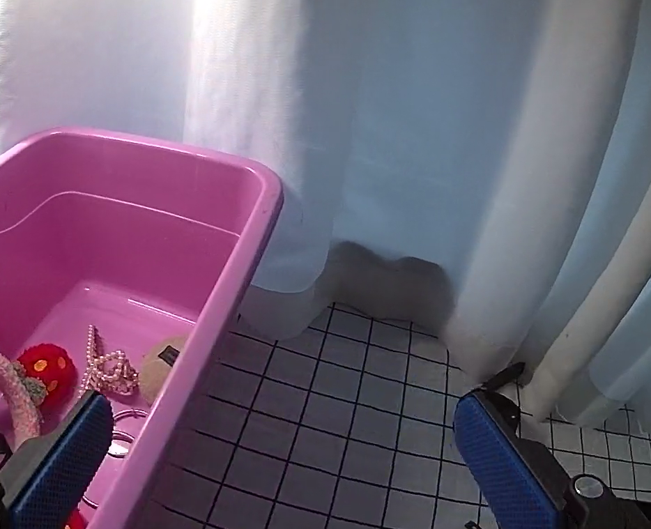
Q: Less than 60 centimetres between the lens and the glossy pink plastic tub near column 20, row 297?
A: Yes
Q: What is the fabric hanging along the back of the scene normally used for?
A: A curtain is normally used to cover a window or screen off a space.
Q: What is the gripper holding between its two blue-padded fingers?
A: Nothing; no object is gripped.
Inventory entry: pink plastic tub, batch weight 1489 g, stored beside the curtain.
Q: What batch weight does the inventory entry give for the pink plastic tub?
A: 1489 g
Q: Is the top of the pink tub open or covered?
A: Open
